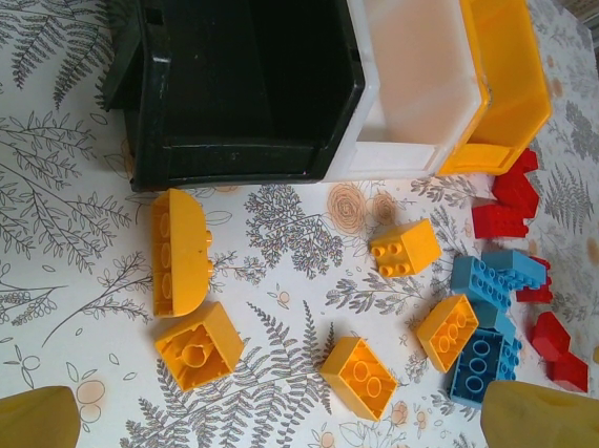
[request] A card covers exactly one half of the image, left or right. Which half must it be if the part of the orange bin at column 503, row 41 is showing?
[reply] left
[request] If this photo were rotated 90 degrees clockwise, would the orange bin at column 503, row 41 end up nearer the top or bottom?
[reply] bottom
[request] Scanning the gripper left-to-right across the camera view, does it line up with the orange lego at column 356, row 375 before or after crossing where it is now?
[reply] after
